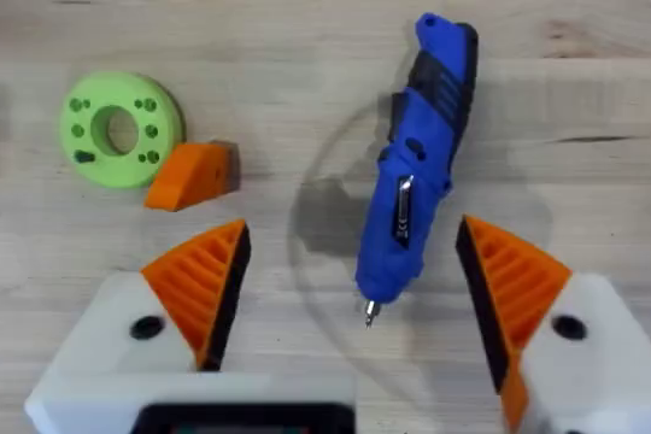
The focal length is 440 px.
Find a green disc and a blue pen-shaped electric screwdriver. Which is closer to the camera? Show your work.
Green disc: pixel (106, 92), depth ≈ 32.7 cm
Blue pen-shaped electric screwdriver: pixel (430, 106), depth ≈ 29.6 cm
Comparison: 29.6 < 32.7
Answer: blue pen-shaped electric screwdriver
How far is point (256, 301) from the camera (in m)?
0.37
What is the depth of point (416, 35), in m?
0.33
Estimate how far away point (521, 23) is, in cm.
32.0
